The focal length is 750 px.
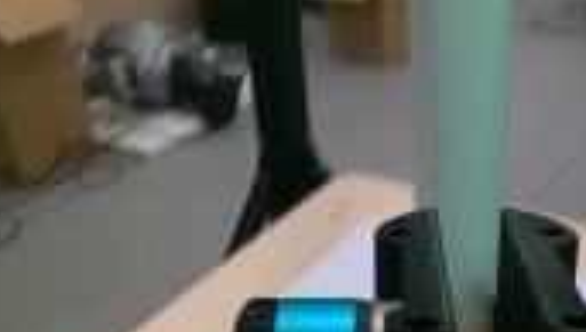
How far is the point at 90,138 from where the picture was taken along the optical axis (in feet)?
7.837

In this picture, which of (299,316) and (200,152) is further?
(200,152)

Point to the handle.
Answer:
[467, 18]

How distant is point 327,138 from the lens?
2.359 m

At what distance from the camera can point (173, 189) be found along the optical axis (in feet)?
6.999

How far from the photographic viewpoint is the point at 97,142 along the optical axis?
2406mm

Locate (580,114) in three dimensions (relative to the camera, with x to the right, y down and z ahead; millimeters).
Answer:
(962, -174, 2407)

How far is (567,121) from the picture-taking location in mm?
2361

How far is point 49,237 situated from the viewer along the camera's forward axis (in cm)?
194.6

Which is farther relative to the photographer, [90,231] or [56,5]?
[56,5]

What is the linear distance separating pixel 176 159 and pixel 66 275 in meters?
0.618

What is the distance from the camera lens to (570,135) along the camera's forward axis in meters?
2.270

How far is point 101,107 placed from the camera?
2560mm

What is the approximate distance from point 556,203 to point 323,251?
1.429m

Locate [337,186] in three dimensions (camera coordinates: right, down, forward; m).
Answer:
(0.047, 0.021, 0.751)

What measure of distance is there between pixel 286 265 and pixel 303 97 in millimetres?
868

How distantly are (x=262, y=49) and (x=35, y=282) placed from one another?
0.798 meters
